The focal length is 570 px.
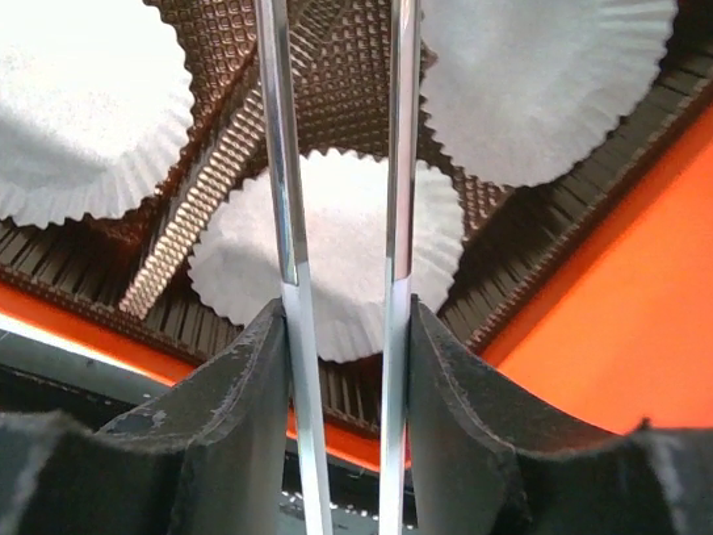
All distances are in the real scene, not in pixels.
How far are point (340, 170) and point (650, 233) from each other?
138 mm

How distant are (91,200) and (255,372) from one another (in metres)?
0.109

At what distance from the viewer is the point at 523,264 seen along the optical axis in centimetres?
19.0

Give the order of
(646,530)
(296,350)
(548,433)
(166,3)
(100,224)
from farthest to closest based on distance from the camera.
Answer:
(100,224) → (166,3) → (296,350) → (548,433) → (646,530)

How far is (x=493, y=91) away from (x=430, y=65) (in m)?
0.026

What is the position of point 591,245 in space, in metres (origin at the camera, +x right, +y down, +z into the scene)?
(0.073, -0.007, 0.175)

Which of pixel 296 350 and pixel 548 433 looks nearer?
pixel 548 433

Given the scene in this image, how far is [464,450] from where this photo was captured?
0.219 ft

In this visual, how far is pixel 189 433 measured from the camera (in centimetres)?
7.2

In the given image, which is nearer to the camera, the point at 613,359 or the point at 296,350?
the point at 296,350

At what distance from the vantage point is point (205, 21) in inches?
6.43

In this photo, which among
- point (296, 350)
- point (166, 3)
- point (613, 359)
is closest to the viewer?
point (296, 350)

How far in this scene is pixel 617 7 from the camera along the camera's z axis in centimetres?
17.1

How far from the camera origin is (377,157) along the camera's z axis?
0.587 ft

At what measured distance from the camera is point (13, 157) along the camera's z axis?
6.81 inches

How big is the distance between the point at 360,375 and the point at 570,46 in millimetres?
138

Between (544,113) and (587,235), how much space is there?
0.044 m

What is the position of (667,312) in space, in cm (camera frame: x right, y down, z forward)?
(14.1, 2.0, 25.6)

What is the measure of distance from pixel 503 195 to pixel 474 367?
0.382 ft

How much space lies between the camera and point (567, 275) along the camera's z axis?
0.579 ft

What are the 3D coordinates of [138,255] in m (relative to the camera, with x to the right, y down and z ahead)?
(-0.069, -0.004, 0.179)

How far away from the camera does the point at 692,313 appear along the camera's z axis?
25.8 cm

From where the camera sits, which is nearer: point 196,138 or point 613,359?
point 196,138
